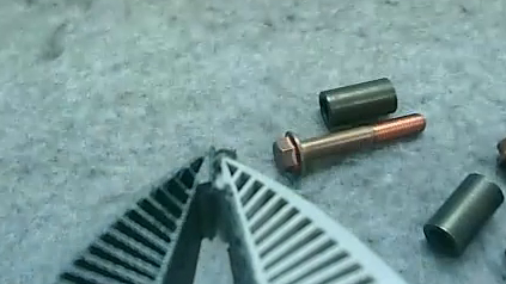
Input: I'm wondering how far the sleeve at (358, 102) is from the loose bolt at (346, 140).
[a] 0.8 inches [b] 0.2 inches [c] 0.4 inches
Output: a
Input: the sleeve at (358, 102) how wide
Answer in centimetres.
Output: 2.0 centimetres.
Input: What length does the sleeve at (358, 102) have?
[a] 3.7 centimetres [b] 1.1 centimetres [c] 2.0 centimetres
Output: a
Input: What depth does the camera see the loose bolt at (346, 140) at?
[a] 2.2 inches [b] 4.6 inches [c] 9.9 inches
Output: c
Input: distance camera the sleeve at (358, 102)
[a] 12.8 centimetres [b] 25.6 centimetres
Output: b
